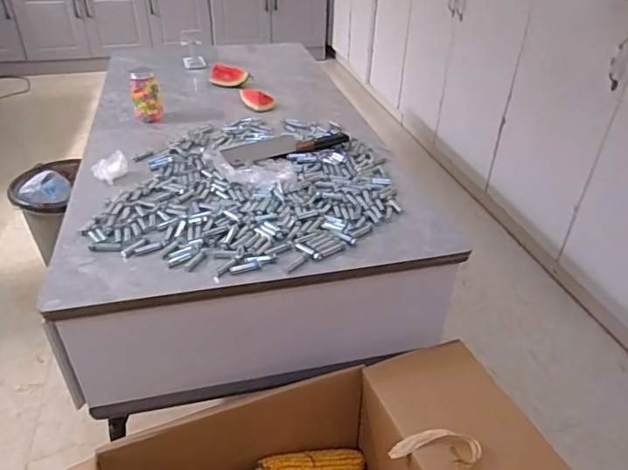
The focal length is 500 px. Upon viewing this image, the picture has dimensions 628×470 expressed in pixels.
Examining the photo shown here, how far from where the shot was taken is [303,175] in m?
1.044

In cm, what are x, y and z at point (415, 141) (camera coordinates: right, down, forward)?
(48.7, -45.0, 237.8)

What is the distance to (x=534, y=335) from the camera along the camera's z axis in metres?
1.370

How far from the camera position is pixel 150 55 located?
1.711 meters

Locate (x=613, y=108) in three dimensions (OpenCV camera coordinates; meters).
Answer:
(0.708, -0.299, 1.176)

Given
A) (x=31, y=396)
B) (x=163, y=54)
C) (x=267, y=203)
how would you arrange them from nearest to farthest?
1. (x=267, y=203)
2. (x=31, y=396)
3. (x=163, y=54)

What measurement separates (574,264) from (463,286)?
1.034 feet

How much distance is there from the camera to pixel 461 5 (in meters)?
1.743

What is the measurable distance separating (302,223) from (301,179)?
0.509ft

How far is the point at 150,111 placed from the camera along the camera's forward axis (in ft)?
4.133

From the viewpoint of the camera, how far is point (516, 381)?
48.44 inches

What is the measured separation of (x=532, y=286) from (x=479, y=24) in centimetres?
88.0

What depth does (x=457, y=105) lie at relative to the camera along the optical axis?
6.205ft

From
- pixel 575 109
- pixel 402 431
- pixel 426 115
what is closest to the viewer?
pixel 402 431

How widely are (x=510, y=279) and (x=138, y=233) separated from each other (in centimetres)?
113.2

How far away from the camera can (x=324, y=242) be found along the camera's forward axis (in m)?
0.851

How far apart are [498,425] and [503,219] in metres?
1.138

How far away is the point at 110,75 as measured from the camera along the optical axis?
5.196ft

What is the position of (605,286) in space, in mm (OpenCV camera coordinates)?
(783, 140, 1335)

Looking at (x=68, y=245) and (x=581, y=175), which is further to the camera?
(x=581, y=175)

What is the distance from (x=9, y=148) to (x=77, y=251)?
1.874 meters

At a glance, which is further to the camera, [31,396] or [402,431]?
[31,396]

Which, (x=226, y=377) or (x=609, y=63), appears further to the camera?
(x=609, y=63)
